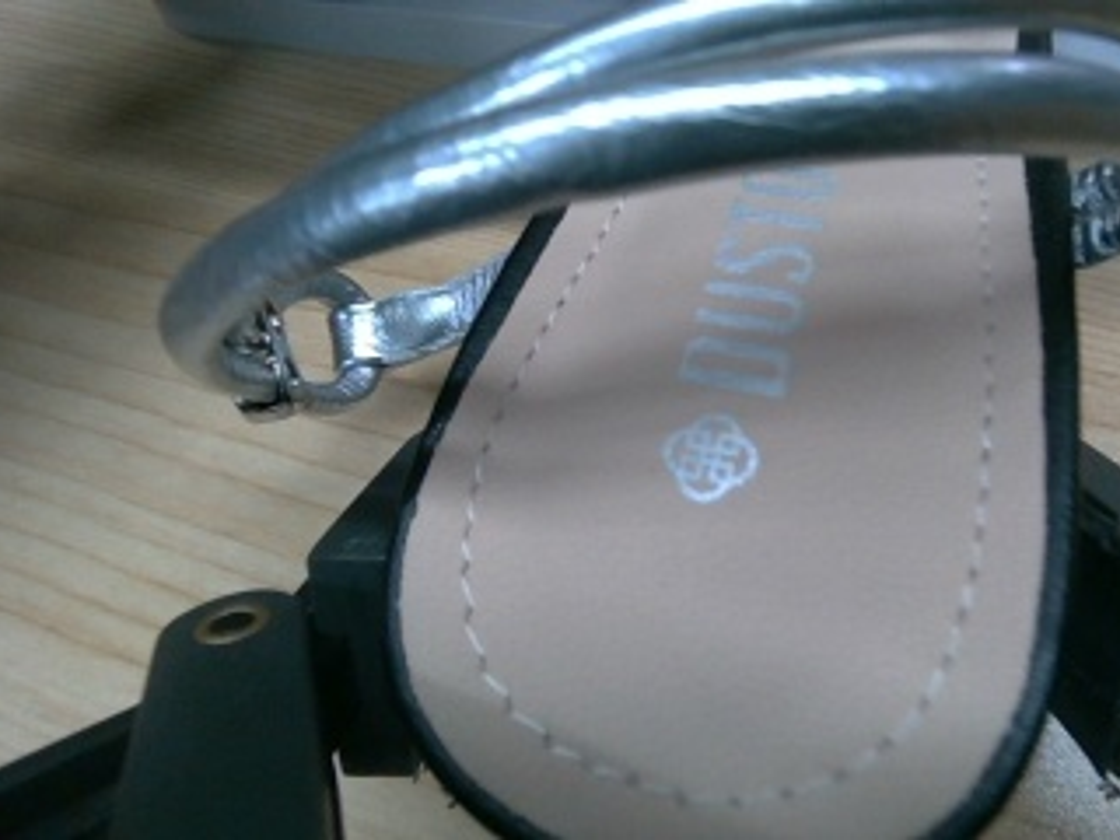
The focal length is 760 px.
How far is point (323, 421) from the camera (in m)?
0.13
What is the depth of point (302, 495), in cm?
12.1
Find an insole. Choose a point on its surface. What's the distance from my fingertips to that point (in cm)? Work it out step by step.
Where the fingertips would meet: at (727, 463), depth ≈ 11.2 cm
Insole: at (726, 586), depth ≈ 5.1 cm
Ahead = object depth − fingertip depth = 5.1 − 11.2 = -6.1 cm
Right of the fingertips ≈ -0.5 cm
Down from the fingertips ≈ 0.5 cm
Straight-line distance = √(ahead² + right² + down²) = √((-6.1)² + (-0.5)² + 0.5²) = 6.1 cm
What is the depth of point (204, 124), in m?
0.17
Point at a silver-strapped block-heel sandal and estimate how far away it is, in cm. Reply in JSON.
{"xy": [733, 540], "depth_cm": 5.2}
